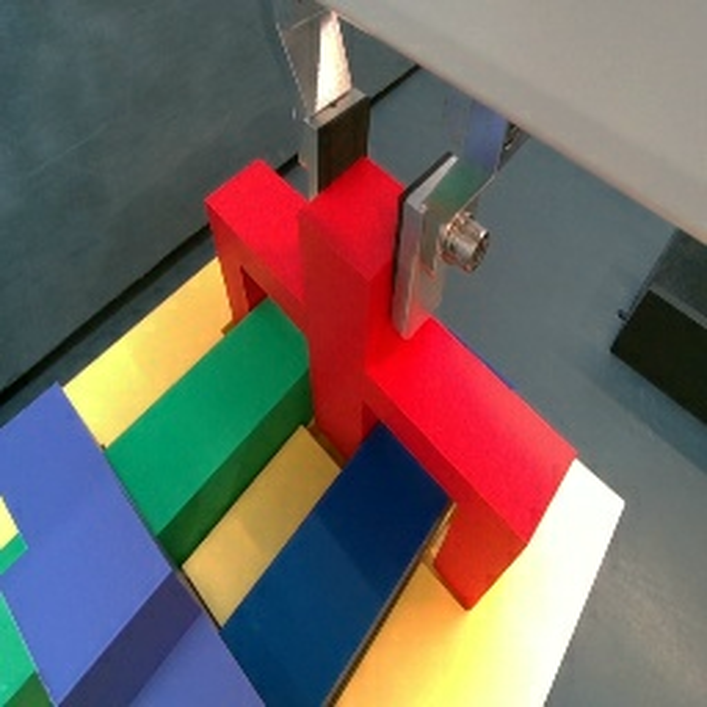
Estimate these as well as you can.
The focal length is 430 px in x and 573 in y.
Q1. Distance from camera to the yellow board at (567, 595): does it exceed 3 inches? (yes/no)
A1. yes

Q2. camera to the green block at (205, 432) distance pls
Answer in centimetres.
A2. ~17.7 centimetres

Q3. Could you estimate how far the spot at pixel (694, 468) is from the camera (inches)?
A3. ~10.5 inches

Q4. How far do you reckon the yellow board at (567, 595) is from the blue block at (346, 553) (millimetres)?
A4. ~98 millimetres

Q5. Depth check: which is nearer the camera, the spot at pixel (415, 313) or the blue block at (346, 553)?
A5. the spot at pixel (415, 313)

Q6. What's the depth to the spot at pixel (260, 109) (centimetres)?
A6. ~36.1 centimetres

